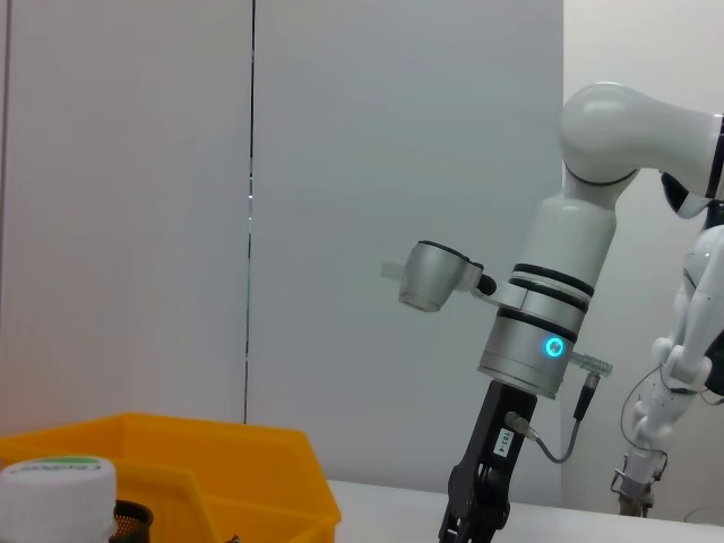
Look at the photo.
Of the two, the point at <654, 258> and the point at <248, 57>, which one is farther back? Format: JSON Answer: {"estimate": "point at <654, 258>"}
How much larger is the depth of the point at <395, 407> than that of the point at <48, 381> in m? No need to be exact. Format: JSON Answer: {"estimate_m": 0.27}
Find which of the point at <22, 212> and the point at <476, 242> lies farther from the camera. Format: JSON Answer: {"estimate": "point at <476, 242>"}
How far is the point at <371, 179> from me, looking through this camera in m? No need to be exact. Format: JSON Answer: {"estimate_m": 0.89}
